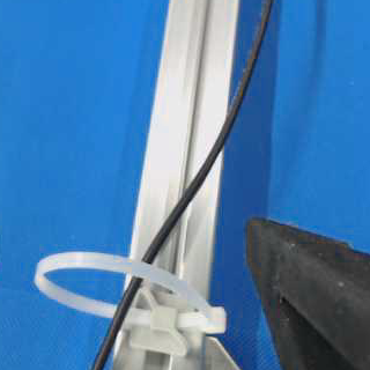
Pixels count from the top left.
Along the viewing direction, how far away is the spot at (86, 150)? Roughly 12.2 inches.
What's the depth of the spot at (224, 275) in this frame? Maybe 11.4 inches.
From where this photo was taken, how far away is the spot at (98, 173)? Roughly 12.0 inches.
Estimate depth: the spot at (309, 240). Looks like 5.1 inches.
